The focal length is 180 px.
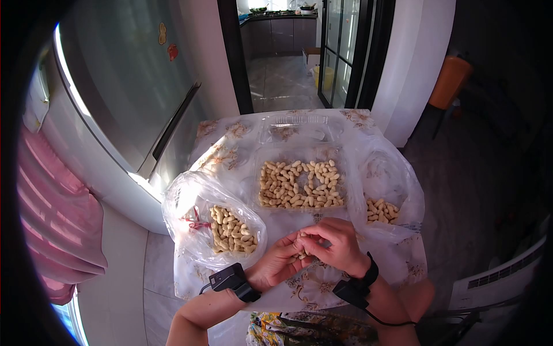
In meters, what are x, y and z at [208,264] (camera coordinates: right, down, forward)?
(-0.150, 0.183, 0.280)

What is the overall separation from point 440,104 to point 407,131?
1.331ft

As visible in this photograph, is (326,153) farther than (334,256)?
Yes

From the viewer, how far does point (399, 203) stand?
376 millimetres

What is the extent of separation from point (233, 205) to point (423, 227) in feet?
3.708

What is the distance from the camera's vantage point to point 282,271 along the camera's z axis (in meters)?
0.282

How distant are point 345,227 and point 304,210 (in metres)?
0.125

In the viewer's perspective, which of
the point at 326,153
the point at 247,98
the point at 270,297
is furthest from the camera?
the point at 247,98

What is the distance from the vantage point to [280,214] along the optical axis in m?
0.399

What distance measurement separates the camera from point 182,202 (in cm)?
44.4

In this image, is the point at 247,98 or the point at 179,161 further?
the point at 247,98

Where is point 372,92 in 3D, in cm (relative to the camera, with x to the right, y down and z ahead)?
(50.8, -45.5, 88.1)

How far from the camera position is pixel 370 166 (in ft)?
1.482

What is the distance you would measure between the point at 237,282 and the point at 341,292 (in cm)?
17.4

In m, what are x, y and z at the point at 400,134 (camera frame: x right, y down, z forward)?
(0.765, -0.237, 0.986)

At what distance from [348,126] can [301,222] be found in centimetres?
36.2

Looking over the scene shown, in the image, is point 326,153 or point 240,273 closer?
point 240,273

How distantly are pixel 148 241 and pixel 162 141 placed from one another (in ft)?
2.942

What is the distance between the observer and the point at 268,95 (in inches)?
65.84

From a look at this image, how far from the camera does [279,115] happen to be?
573 mm

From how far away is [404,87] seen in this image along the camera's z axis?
0.711 m

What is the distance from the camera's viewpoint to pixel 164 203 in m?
0.334

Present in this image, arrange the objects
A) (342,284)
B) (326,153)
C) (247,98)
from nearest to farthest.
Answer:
(342,284), (326,153), (247,98)
